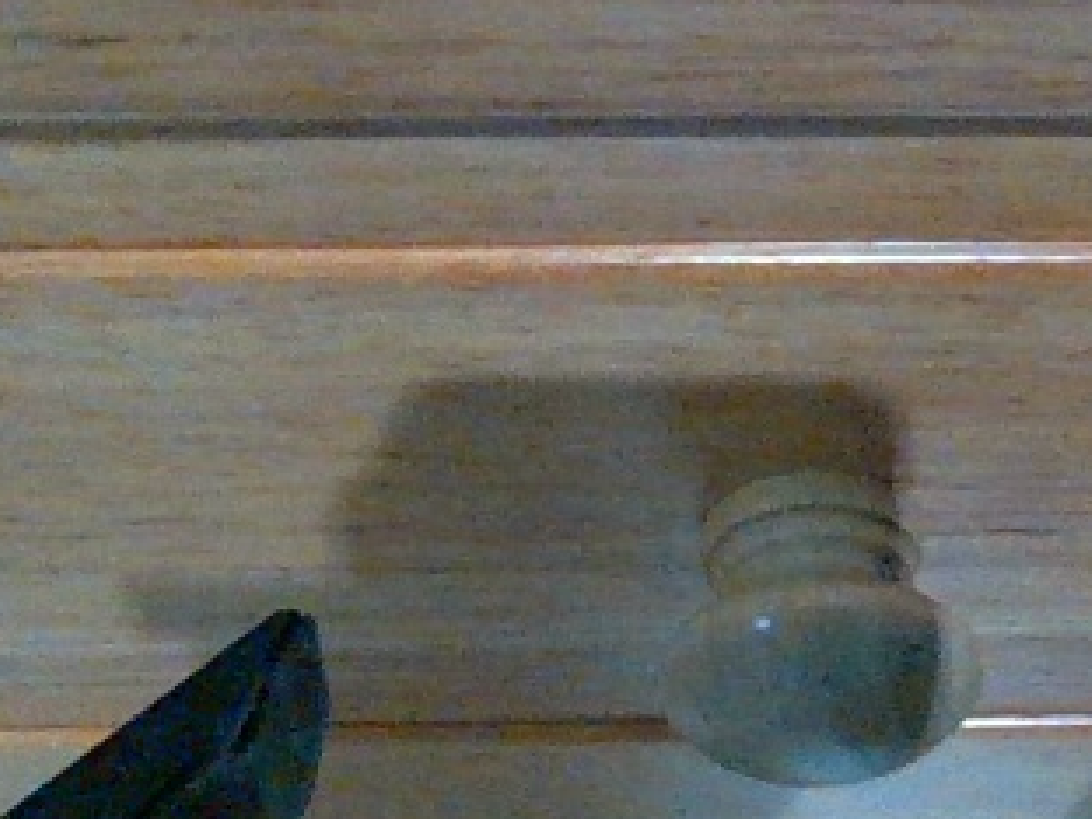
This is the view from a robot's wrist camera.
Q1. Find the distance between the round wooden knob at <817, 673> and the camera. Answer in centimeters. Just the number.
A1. 10.2

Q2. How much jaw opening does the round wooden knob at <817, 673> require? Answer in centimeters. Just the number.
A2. 2.1

